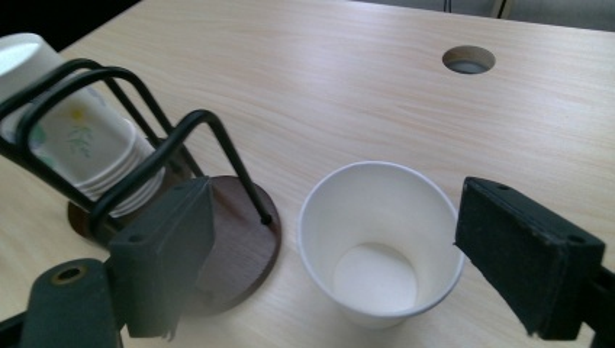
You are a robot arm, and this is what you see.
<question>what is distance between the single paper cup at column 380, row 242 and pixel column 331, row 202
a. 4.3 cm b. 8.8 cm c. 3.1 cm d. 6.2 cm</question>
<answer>d. 6.2 cm</answer>
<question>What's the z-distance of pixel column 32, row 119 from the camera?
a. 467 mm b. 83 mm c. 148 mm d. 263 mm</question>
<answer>c. 148 mm</answer>
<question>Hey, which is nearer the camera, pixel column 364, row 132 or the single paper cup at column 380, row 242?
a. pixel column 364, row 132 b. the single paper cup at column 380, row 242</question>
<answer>b. the single paper cup at column 380, row 242</answer>
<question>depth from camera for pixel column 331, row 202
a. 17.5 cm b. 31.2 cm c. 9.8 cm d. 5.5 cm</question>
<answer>a. 17.5 cm</answer>
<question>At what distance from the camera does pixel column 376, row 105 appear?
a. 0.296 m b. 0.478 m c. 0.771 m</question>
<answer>a. 0.296 m</answer>
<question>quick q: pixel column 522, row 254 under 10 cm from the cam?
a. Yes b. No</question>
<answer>a. Yes</answer>
